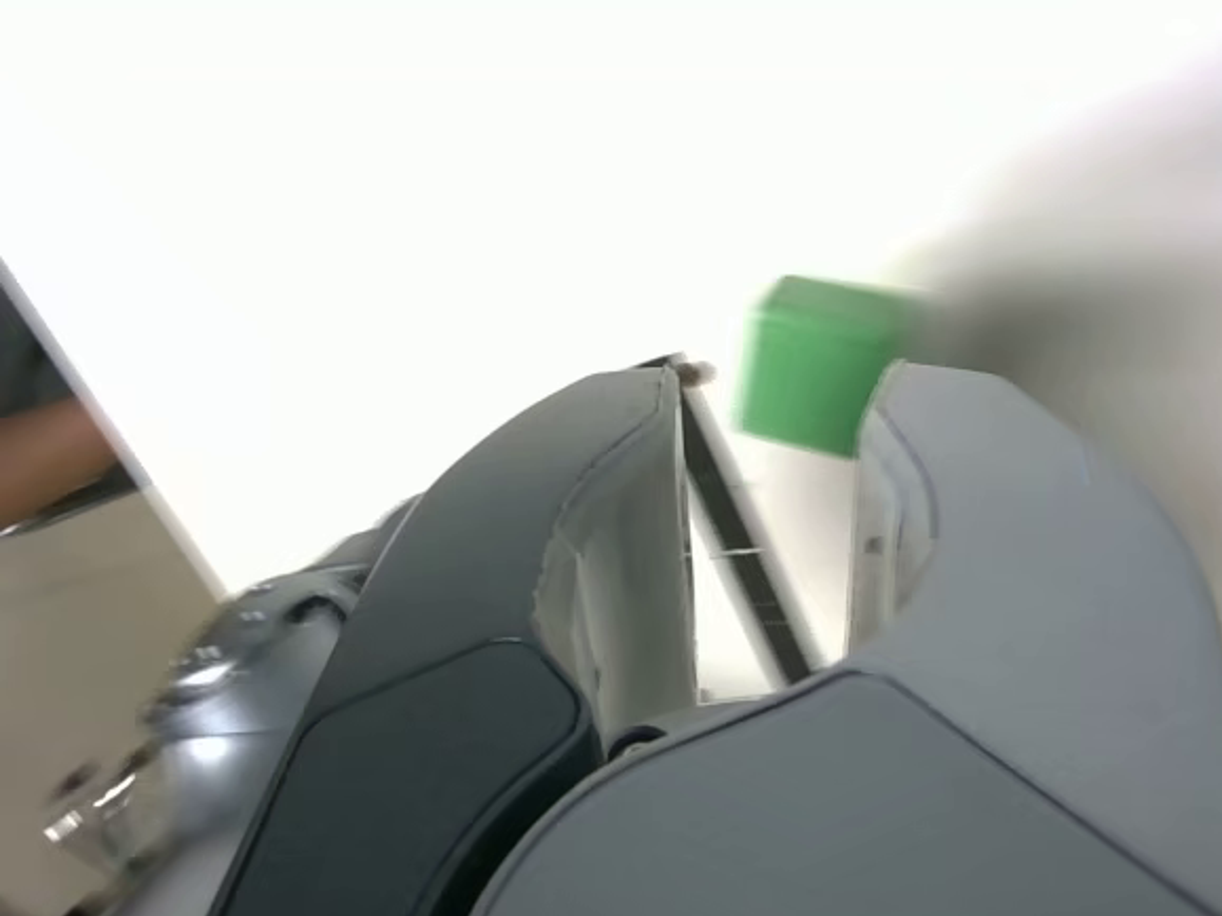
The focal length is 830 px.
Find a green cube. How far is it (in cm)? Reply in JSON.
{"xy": [824, 336], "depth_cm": 22.6}
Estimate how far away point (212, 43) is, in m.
0.286
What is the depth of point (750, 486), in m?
0.300
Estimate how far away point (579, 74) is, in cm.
25.3
